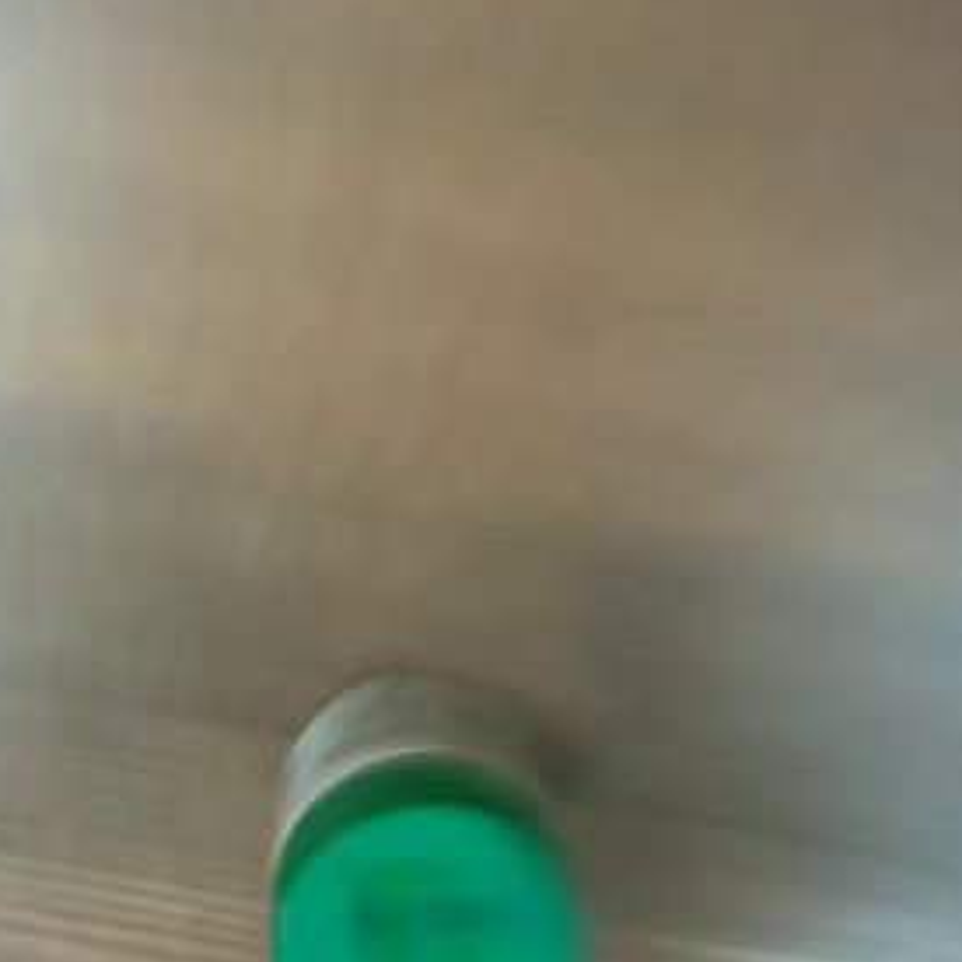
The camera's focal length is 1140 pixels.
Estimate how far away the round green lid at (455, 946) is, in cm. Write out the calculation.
Actual size ≈ 6.0 cm
Edges: (274, 946), (578, 946)
Size in pixels = 578 - 274 = 304 px
Depth = focal length · actual size / size in pixels = 1140 · 6.0 / 304 = 22.5 cm
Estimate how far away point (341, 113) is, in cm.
28.3
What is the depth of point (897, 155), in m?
0.29
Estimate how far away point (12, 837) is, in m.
0.30
